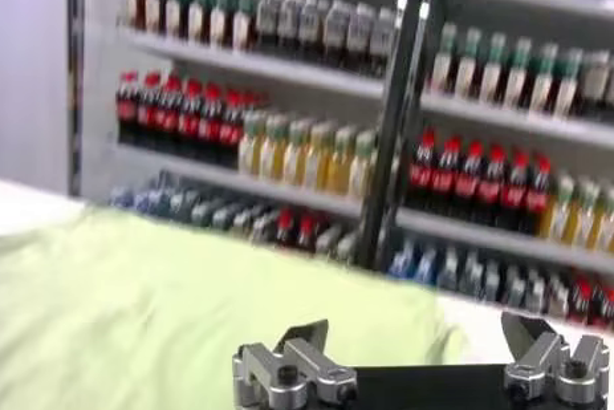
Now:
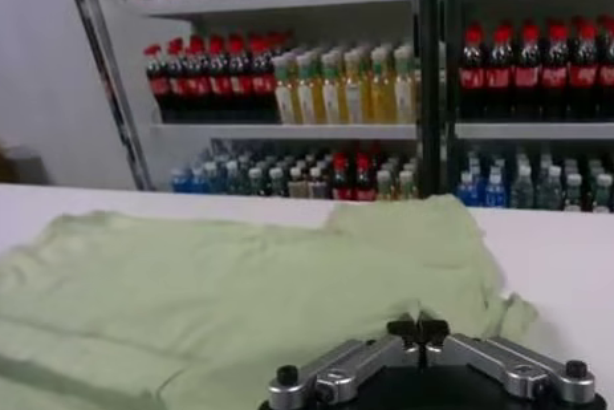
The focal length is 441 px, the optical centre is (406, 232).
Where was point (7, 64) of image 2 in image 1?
out of view
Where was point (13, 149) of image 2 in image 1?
out of view
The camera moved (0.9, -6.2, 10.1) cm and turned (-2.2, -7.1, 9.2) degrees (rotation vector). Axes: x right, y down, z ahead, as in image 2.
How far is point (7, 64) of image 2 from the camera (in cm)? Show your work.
Match in image 1: out of view, so can't triangulate
Depth ≈ 212.8 cm
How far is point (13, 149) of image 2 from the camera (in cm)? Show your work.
Match in image 1: out of view, so can't triangulate
Depth ≈ 235.6 cm
